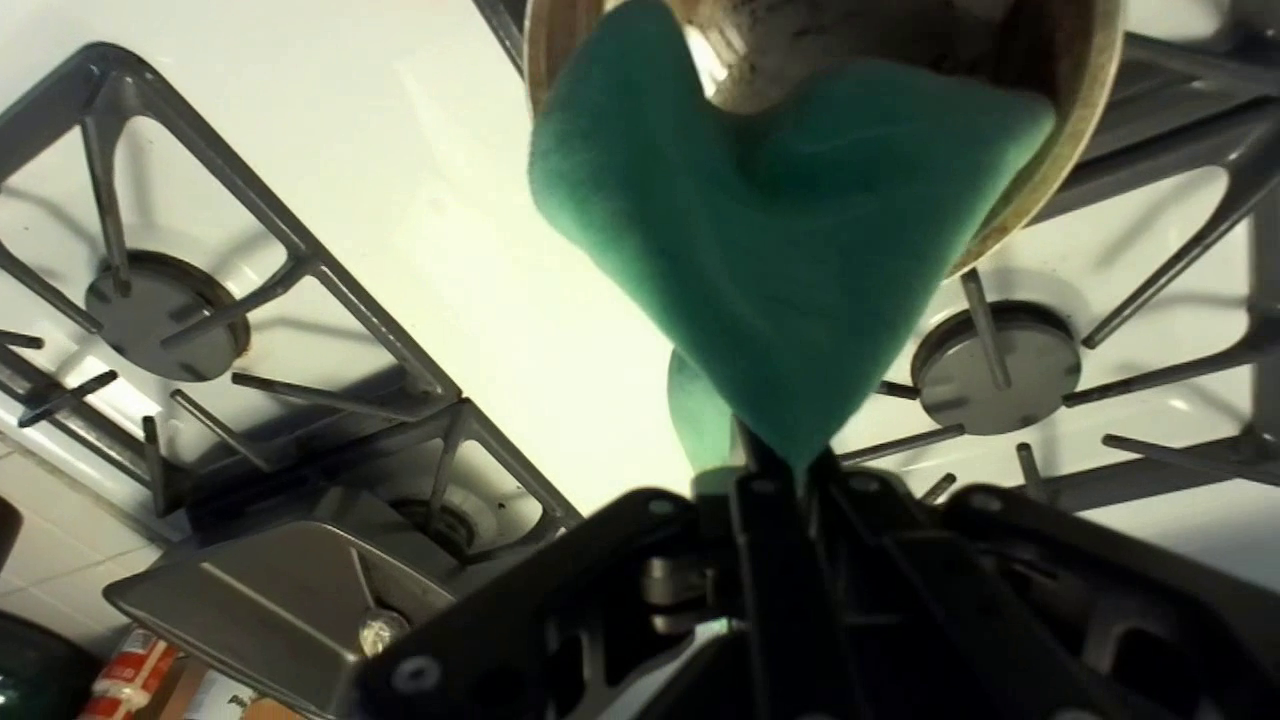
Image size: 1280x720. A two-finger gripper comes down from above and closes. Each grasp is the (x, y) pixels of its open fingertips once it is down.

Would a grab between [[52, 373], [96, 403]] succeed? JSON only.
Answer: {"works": true}

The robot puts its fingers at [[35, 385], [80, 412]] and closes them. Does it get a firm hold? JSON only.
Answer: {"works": true}

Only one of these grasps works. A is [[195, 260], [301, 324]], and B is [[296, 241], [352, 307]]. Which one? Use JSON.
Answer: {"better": "A", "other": "slips"}

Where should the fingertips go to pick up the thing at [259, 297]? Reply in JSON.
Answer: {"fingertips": [[218, 279], [260, 318]]}

